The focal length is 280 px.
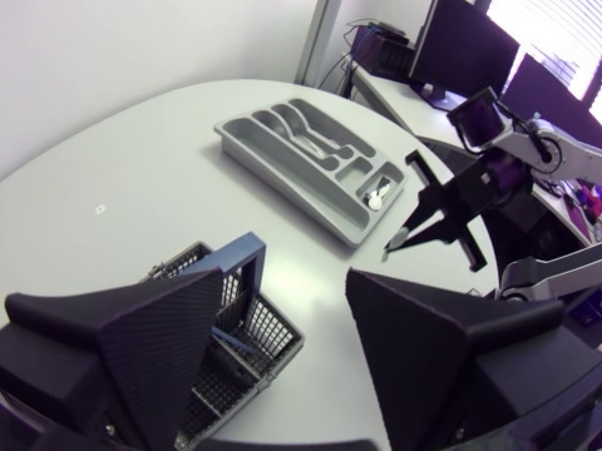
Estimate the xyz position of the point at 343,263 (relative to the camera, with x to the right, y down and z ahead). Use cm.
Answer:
(7.0, 6.4, 46.8)

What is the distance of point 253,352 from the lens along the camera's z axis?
1.059 feet

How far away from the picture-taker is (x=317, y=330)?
384 millimetres

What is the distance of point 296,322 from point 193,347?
0.320 metres

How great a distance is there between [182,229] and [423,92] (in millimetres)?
1318

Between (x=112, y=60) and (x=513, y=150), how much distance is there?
772 mm

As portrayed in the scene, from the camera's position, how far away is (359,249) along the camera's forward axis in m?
0.496

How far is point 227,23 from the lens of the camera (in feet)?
2.275

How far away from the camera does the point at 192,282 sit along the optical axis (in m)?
0.077

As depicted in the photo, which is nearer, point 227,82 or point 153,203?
point 153,203

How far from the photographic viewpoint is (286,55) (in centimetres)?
107.3

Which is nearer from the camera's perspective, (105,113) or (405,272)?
(405,272)

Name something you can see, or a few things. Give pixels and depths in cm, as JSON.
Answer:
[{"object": "organizer", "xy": [274, 142], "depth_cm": 56.0}, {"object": "basket", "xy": [253, 341], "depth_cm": 33.6}]

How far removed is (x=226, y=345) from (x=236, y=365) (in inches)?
0.88

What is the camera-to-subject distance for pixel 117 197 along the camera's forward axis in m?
0.423

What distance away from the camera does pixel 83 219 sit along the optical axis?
0.375m

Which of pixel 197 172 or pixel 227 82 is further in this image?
pixel 227 82

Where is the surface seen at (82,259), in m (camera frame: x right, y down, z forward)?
(-0.329, 0.060, 0.336)
